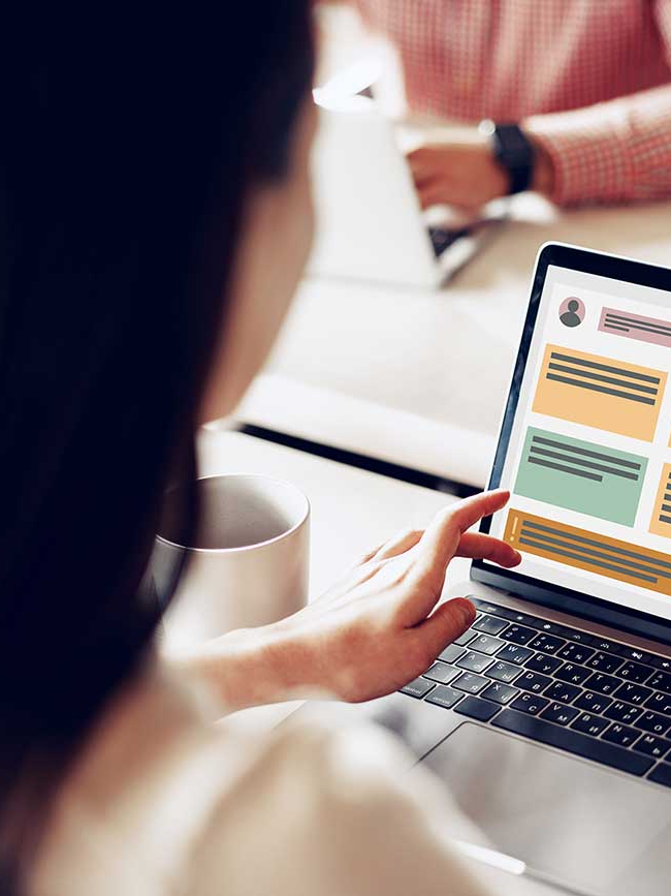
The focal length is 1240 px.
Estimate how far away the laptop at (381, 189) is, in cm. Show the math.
Edge pixels: (360, 98), (360, 283)
True size ≈ 17.9 cm
Size in the image = 283 - 98 = 185 px
Depth = focal length · true size / size in the image = 1240 · 17.9 / 185 = 120.0 cm
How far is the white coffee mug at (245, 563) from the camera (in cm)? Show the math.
Edge pixels: (222, 474), (222, 635)
True size ≈ 10.3 cm
Size in the image = 635 - 474 = 161 px
Depth = focal length · true size / size in the image = 1240 · 10.3 / 161 = 79.3 cm
